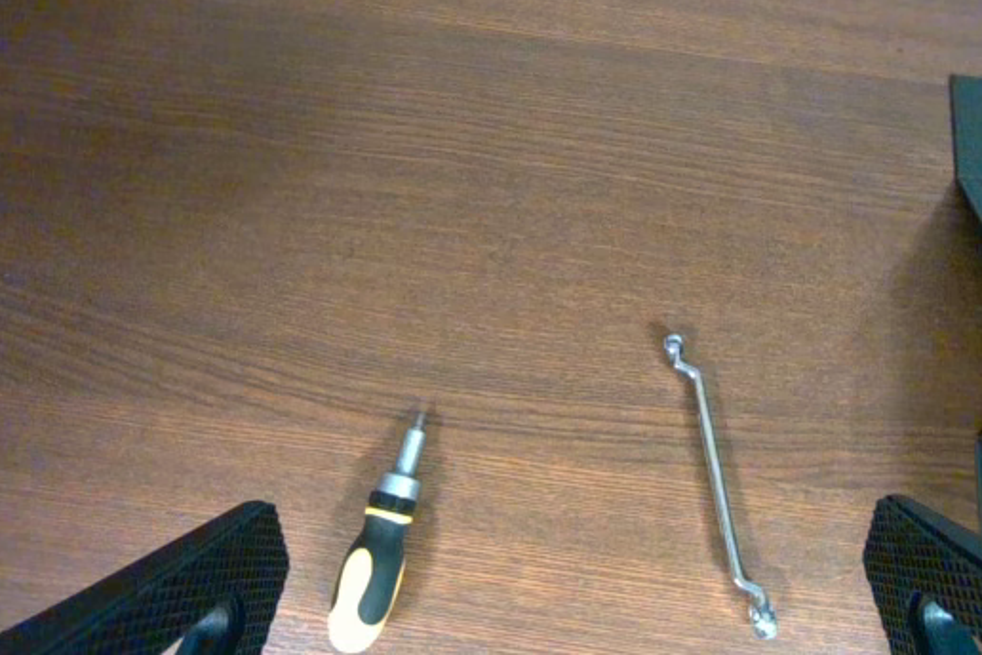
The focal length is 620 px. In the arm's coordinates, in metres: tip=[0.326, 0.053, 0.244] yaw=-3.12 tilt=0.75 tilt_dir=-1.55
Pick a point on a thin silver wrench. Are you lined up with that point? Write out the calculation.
Thin silver wrench: pixel (762, 615)
Where the gripper would land, going straight down: (573, 510)
Gap right in the picture ≈ 0.097 m
Gap up in the picture ≈ -0.050 m
Picture right, in the arm's axes = (cos(yaw), sin(yaw)) = (cos(-3.12), sin(-3.12)) = (-1.000, -0.022)
Picture up, in the arm's axes = (-sin(yaw), cos(yaw)) = (0.022, -1.000)
Move = gap right × picture right + gap up × picture up = 0.097 × (-1.000, -0.022) + (-0.050) × (0.022, -1.000) = (-0.098, 0.048) m
New position = tip + move = (0.326, 0.053) + (-0.098, 0.048) = (0.228, 0.101) m
Length of the move = √((-0.098)² + 0.048²) = 0.109 m
Lined up (within 0.02 m)? 0.109 ≥ 0.02, so no
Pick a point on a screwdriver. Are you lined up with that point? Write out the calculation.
Screwdriver: pixel (373, 568)
Where the gripper would land, going straight down: (573, 510)
Gap right in the picture ≈ -0.098 m
Gap up in the picture ≈ -0.028 m
Picture right, in the arm's axes = (cos(yaw), sin(yaw)) = (cos(-3.12), sin(-3.12)) = (-1.000, -0.022)
Picture up, in the arm's axes = (-sin(yaw), cos(yaw)) = (0.022, -1.000)
Move = gap right × picture right + gap up × picture up = -0.098 × (-1.000, -0.022) + (-0.028) × (0.022, -1.000) = (0.097, 0.030) m
New position = tip + move = (0.326, 0.053) + (0.097, 0.030) = (0.423, 0.083) m
Length of the move = √(0.097² + 0.030²) = 0.102 m
Lined up (within 0.02 m)? 0.102 ≥ 0.02, so no
